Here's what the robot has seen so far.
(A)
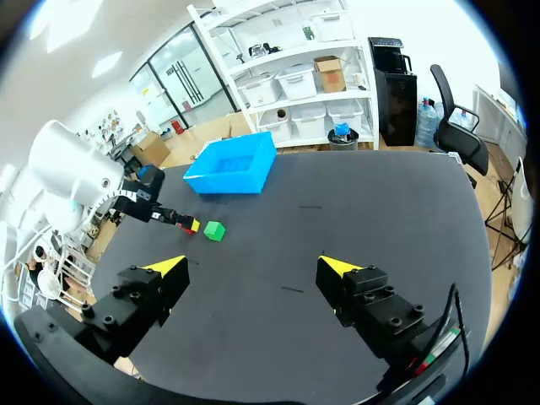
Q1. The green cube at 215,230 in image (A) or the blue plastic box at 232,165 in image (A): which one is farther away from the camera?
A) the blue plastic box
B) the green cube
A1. A)

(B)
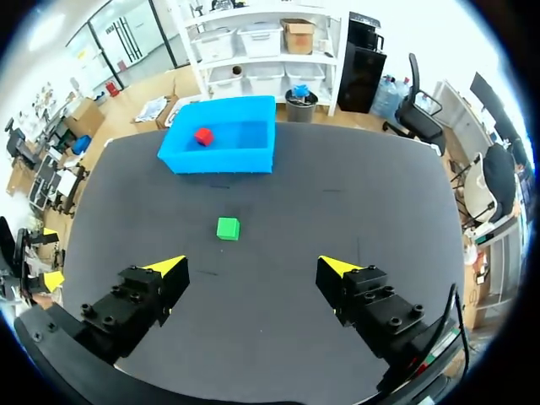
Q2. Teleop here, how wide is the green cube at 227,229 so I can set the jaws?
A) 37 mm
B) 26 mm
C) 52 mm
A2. A)

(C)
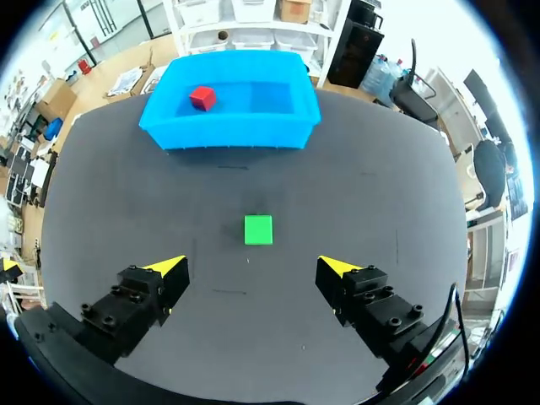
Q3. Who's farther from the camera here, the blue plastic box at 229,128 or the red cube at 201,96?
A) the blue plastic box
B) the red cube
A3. B)

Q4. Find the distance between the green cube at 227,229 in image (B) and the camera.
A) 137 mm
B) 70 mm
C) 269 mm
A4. C)

